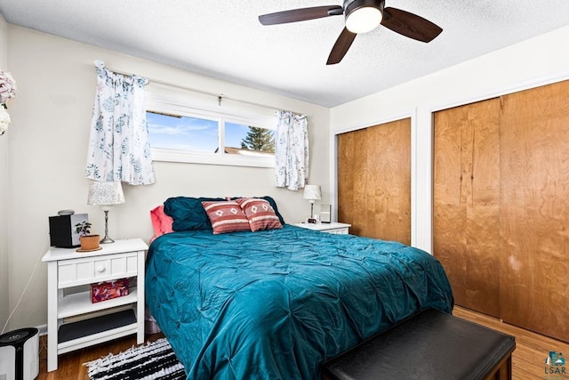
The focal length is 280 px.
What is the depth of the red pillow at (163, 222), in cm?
265.0
